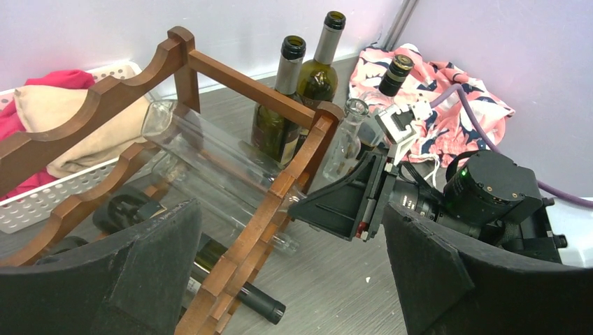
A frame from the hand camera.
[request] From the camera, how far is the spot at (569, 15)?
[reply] It's about 59.4cm away.
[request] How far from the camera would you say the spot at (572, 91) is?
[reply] The camera is 62.7cm from the spot at (572, 91).
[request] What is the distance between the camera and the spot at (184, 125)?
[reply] 39.4cm from the camera.
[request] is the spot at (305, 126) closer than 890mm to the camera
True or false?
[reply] True.
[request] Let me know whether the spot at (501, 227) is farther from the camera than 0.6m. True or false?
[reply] False.
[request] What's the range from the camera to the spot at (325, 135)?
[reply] The spot at (325, 135) sits about 35.4cm away.
